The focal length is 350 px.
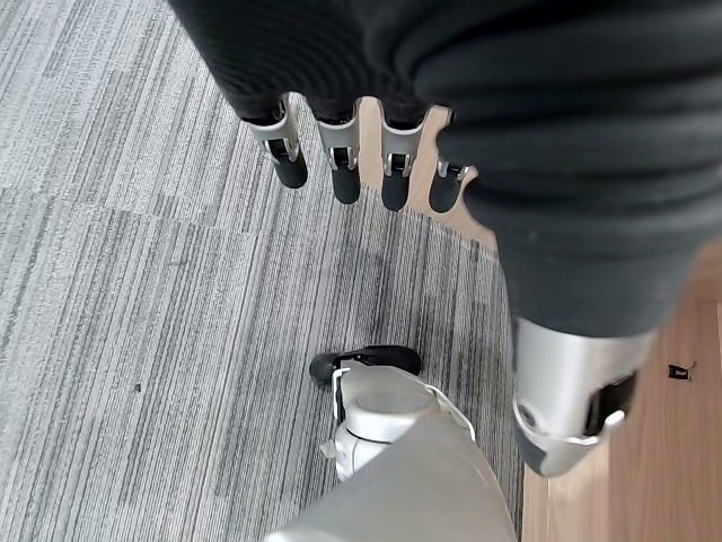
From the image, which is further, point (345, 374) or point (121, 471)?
point (121, 471)

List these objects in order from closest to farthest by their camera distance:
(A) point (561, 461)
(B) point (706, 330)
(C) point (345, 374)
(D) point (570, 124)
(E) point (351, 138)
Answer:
(D) point (570, 124)
(A) point (561, 461)
(E) point (351, 138)
(C) point (345, 374)
(B) point (706, 330)

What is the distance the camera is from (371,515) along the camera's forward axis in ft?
0.410

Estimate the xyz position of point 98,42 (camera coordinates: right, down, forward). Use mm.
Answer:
(-474, -430, 607)

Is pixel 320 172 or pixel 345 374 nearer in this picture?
pixel 345 374

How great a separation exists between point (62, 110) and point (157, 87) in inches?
6.02

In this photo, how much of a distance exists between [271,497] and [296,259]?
0.365m

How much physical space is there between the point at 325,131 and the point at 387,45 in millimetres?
89

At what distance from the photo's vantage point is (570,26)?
0.143ft

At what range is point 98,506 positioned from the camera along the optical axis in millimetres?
476

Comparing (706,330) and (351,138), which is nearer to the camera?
(351,138)

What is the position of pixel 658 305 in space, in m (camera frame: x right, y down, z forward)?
(0.049, 0.003, 0.060)

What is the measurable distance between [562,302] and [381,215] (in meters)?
0.582

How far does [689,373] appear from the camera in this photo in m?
0.589

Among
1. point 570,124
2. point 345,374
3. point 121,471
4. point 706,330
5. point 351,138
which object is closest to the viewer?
point 570,124

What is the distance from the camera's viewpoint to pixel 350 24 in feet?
0.202

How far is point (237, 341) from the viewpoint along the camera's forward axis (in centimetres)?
54.9

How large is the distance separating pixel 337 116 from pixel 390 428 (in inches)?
8.14

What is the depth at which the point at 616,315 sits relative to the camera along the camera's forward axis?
62mm

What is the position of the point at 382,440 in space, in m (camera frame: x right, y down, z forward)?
(0.009, 0.110, 0.253)

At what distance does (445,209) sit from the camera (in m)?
0.164

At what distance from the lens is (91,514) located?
47.3cm

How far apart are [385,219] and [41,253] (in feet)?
1.764
